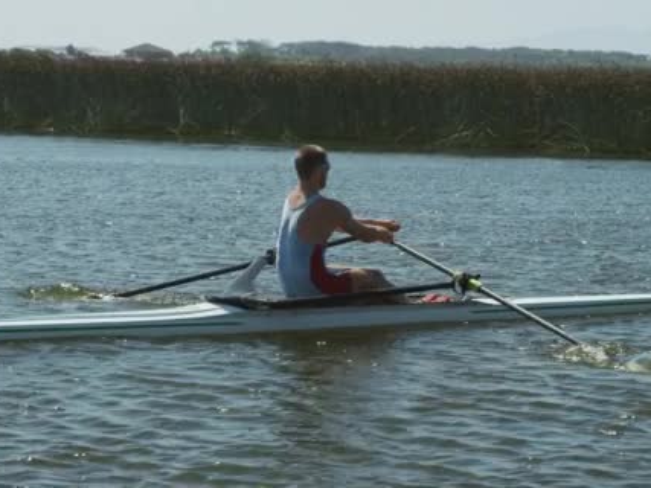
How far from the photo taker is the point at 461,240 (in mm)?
23113

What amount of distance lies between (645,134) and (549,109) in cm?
217

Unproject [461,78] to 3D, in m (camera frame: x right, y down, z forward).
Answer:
(2.93, -3.57, 40.07)

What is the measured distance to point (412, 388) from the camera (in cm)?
1287

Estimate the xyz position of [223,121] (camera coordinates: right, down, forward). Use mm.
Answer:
(-2338, -2809, 42527)

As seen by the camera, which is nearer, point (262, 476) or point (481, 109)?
point (262, 476)

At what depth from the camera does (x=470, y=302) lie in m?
15.3

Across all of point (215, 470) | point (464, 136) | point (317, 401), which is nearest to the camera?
point (215, 470)

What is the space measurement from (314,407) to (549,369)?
221 cm

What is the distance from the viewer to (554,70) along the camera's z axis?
4020 centimetres

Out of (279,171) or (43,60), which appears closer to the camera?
(279,171)

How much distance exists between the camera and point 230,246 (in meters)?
21.8

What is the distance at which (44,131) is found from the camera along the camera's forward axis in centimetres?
4352

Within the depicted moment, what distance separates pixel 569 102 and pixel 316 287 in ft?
83.7

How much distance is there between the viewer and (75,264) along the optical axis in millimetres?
19245

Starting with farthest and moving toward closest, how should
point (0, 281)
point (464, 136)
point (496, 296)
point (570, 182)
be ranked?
point (464, 136) > point (570, 182) > point (0, 281) > point (496, 296)

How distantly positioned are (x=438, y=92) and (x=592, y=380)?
27363mm

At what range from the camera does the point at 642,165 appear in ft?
122

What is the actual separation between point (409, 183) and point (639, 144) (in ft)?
27.6

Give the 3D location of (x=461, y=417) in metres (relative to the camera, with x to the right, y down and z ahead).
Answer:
(0.87, 1.10, 11.86)

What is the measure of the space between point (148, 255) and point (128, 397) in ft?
27.4

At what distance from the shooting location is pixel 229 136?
138 feet

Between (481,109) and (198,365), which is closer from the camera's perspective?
(198,365)
